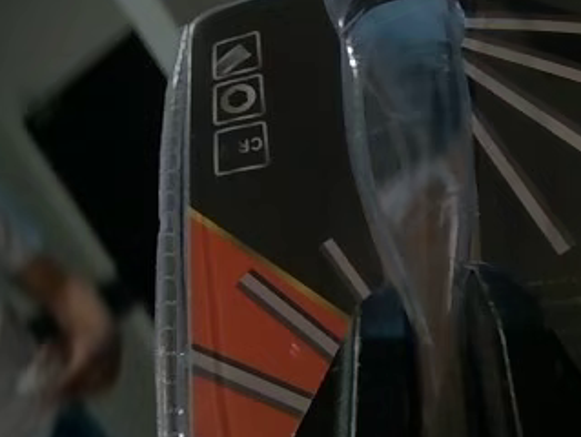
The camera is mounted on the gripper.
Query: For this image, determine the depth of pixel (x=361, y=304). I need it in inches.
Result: 4 in
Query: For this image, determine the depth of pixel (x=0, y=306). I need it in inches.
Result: 45 in
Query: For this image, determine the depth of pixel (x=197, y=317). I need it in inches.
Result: 5 in
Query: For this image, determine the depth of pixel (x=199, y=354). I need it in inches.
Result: 5 in
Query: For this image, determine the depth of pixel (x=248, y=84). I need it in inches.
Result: 6 in
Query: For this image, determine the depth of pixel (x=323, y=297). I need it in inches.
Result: 5 in
